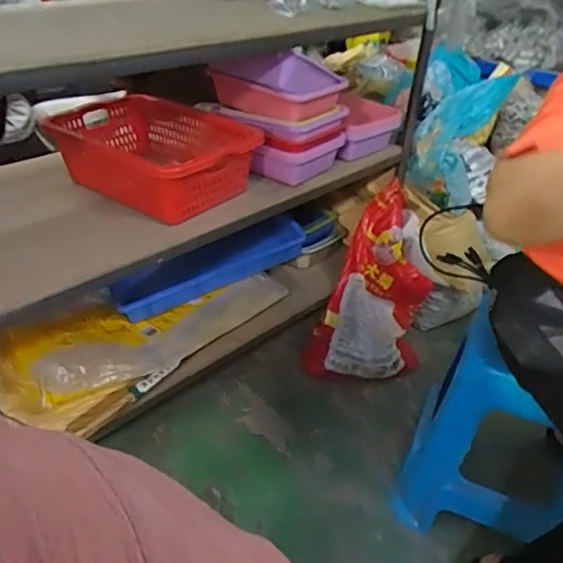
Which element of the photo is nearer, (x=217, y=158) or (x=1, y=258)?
(x=1, y=258)

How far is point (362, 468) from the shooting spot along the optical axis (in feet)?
4.201

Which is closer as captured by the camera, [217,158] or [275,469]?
[217,158]

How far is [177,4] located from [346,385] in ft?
3.451

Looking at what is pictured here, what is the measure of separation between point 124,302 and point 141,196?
0.401 metres

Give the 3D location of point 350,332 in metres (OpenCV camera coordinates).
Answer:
(0.198, 0.145, 1.504)

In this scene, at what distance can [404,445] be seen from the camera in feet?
4.183

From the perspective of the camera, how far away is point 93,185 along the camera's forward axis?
1.155 m

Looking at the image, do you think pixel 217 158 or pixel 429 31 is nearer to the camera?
pixel 217 158

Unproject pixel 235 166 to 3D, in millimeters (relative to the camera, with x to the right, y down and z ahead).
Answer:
(-98, -245, 1116)

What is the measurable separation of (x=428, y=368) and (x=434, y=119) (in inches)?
28.81

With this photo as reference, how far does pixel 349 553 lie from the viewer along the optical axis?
1175 millimetres

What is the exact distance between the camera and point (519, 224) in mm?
548

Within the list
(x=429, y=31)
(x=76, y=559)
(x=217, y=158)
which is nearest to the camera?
(x=76, y=559)

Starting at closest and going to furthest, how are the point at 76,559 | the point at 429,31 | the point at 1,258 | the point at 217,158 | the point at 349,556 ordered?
the point at 76,559 < the point at 1,258 < the point at 217,158 < the point at 349,556 < the point at 429,31

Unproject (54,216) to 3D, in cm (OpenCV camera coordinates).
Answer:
(-47.0, -13.5, 108.7)

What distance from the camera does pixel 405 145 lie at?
1549 millimetres

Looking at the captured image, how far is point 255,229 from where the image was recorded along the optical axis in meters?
1.408

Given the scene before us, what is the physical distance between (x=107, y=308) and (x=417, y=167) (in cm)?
94.0

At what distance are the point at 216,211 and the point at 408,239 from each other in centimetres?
69.9

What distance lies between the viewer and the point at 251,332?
139.6cm

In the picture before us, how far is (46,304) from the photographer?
946mm

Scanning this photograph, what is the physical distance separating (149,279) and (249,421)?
469 mm
